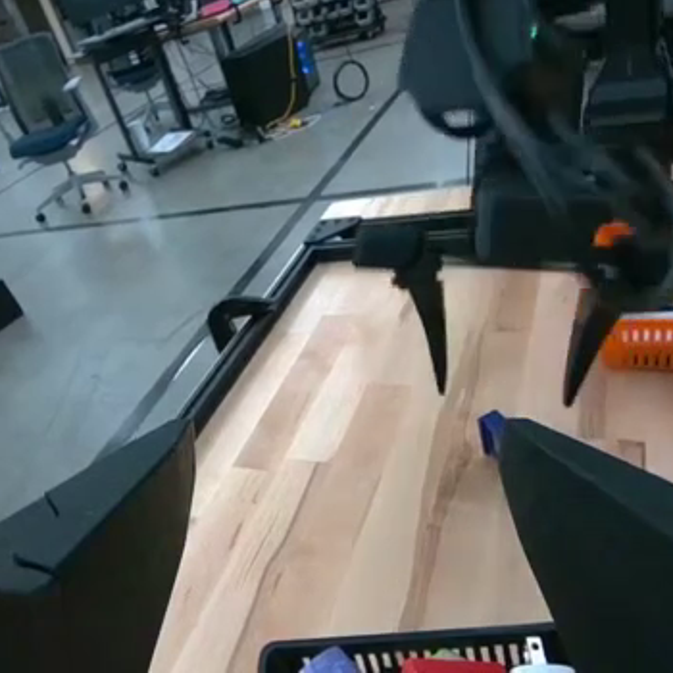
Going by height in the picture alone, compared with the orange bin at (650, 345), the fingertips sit lower.
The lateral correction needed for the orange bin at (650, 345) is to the right.
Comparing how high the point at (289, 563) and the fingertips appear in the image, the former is lower.
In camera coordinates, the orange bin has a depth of 45.8 centimeters.
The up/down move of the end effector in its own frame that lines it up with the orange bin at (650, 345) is 10.9 centimeters down.
